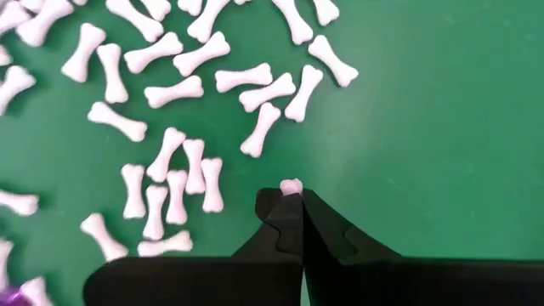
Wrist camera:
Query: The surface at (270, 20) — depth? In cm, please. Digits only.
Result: 12.5
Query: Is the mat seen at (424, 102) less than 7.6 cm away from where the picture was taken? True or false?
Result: False
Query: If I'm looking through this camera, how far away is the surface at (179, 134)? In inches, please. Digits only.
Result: 5.0
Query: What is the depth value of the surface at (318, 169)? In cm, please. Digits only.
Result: 13.5
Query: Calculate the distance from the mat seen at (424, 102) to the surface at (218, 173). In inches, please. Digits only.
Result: 4.1
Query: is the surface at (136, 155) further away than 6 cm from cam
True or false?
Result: True
